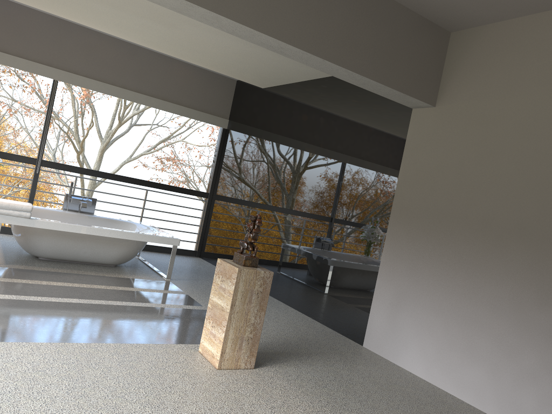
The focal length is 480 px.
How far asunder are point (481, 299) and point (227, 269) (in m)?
1.94

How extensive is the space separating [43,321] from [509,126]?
377cm

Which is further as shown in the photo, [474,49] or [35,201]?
[35,201]

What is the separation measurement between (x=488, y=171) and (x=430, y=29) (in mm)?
1371

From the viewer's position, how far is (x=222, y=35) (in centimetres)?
506

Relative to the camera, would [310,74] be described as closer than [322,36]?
No

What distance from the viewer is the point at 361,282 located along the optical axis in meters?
4.72

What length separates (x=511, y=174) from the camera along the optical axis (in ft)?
11.8

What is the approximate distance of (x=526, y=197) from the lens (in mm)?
3474

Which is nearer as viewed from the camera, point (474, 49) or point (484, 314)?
point (484, 314)

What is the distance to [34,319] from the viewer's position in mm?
3432

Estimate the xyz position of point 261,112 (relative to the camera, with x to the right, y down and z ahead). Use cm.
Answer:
(-21, -132, 702)

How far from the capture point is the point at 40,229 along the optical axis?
511 centimetres

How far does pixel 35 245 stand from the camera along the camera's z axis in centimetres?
520

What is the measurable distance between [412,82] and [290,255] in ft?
8.43

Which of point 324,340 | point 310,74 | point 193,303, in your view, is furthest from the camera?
point 310,74

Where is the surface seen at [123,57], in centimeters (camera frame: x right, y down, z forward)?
(-222, -209, 693)

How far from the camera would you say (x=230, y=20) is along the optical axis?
320 cm

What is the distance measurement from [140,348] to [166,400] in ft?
2.54

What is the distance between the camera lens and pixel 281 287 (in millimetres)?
5838

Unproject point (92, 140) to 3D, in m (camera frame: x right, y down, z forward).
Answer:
(-3.23, -1.09, 8.42)

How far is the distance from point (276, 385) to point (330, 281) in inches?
81.4

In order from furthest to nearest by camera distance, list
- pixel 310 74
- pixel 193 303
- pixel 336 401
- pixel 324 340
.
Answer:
pixel 310 74 > pixel 193 303 > pixel 324 340 > pixel 336 401
